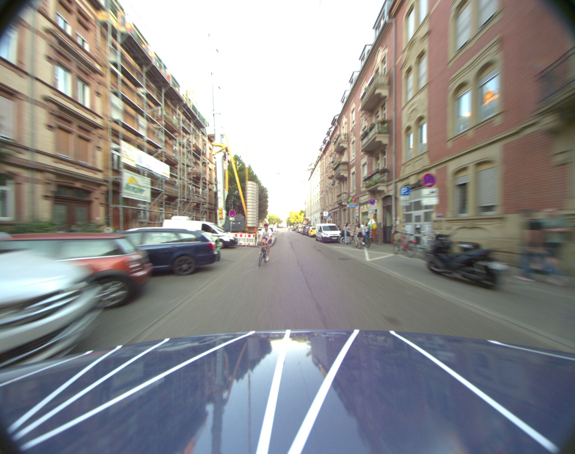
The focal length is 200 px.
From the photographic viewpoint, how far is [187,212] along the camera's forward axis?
25.5m

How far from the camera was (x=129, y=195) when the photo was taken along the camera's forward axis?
14833mm

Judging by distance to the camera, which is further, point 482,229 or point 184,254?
point 482,229

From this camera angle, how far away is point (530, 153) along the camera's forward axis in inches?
239

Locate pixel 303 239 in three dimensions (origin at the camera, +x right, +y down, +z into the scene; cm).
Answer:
(189, 128, 2603)

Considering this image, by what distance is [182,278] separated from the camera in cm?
629

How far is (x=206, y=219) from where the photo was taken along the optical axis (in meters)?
32.8

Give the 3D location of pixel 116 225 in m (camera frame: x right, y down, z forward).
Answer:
(-13.04, -0.28, 15.28)

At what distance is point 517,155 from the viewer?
6512 mm

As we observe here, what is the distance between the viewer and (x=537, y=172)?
5.88 meters

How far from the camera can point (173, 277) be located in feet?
22.0

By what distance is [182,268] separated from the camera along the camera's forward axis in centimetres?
630

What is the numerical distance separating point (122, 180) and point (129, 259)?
44.9ft

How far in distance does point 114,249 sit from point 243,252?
380 inches

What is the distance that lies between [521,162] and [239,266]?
34.3 feet

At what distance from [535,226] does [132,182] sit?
20730 millimetres

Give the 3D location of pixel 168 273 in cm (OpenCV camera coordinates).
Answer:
(-367, 136, 616)

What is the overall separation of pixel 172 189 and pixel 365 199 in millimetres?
19023

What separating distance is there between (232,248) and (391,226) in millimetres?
12658

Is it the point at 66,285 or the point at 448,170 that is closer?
the point at 66,285

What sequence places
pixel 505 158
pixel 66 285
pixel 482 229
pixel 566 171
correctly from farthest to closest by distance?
pixel 482 229 > pixel 505 158 > pixel 566 171 > pixel 66 285

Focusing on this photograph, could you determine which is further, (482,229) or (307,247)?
(307,247)

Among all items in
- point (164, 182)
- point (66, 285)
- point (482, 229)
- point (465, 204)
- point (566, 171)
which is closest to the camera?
point (66, 285)
